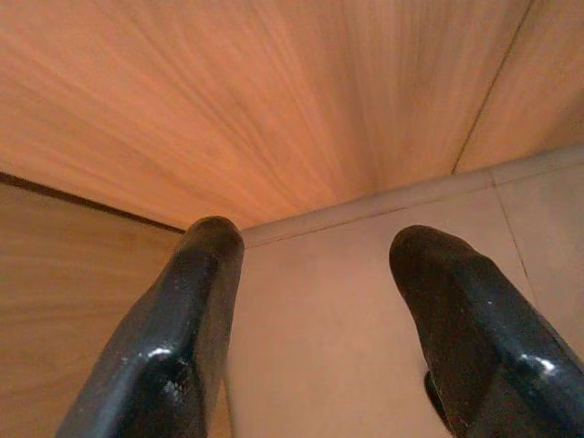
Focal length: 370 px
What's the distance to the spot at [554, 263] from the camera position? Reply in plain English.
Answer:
From where the picture was taken, the spot at [554, 263] is about 63.2 centimeters away.
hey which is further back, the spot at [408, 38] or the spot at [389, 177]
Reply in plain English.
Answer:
Checking the spot at [408, 38] against the spot at [389, 177], the farther from the camera turns out to be the spot at [389, 177].
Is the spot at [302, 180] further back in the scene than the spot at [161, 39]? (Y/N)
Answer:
Y.
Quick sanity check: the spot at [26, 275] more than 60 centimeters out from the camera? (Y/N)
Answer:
N.
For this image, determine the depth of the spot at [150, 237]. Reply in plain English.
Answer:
The spot at [150, 237] is at a depth of 56.4 centimeters.
